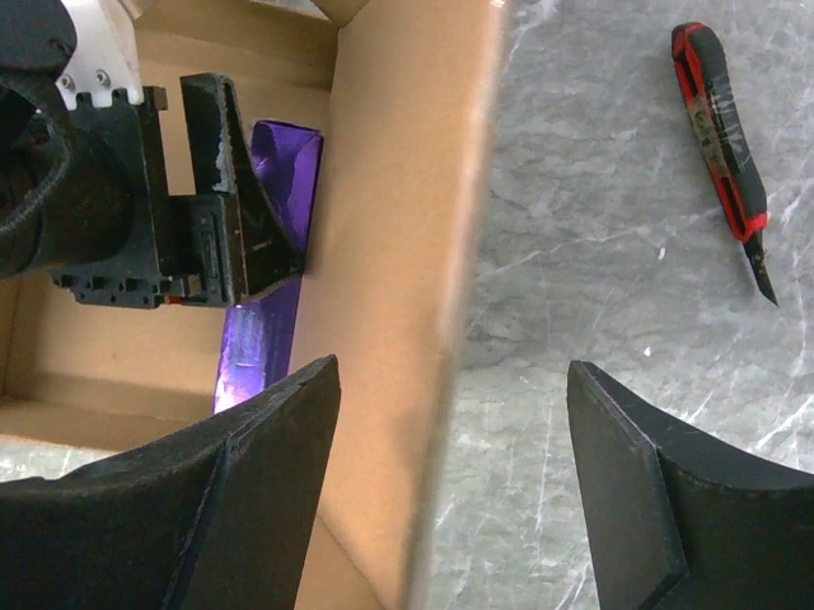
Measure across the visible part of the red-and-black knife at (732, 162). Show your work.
Actual size: about 2.8 cm
Endpoints: (708, 170), (752, 157)
Size in pixels = sqrt((752 - 708)^2 + (170 - 157)^2) = 46 px
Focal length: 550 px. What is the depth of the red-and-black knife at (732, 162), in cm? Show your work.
Depth = focal length * actual size / size in pixels = 550 * 2.8 / 46 = 33.5 cm
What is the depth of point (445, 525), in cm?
37.5
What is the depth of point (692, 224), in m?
0.374
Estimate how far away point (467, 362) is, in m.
0.375
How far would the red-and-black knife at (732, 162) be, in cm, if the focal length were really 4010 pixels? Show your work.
Depth = focal length * actual size / size in pixels = 4010 * 2.8 / 46 = 244.1 cm
